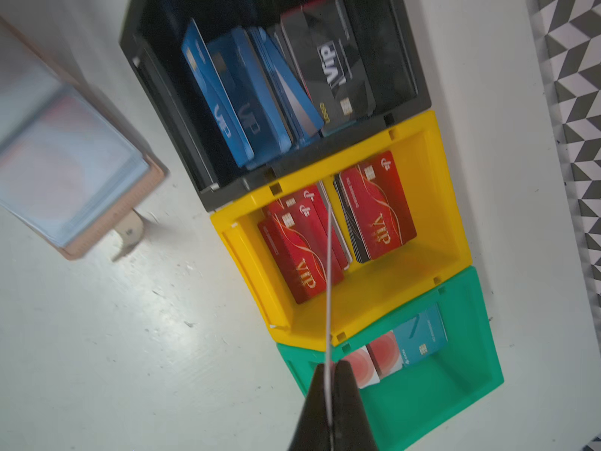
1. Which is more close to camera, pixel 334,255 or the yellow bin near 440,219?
The yellow bin near 440,219 sits closer.
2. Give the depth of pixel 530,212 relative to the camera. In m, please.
Roughly 0.315 m.
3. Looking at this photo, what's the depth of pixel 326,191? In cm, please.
It's roughly 24.9 cm from the lens.
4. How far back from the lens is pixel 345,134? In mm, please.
Estimated at 178 mm.
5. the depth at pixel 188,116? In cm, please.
It's about 19.3 cm away.
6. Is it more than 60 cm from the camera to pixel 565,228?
no
